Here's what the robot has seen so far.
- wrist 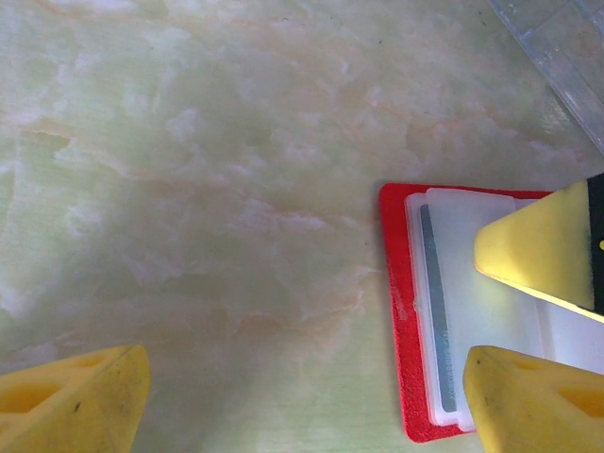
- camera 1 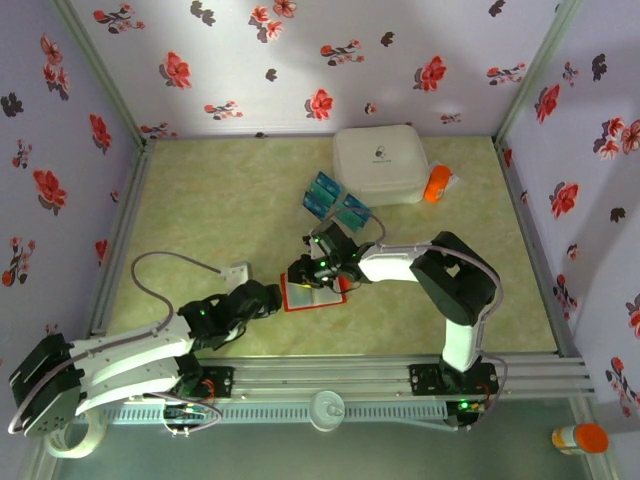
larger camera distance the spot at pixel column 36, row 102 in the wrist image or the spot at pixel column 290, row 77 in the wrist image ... The spot at pixel column 290, row 77 in the wrist image.
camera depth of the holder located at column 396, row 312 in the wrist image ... 16 centimetres.
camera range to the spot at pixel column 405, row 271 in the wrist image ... 16 centimetres.
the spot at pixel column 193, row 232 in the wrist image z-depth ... 14 centimetres.
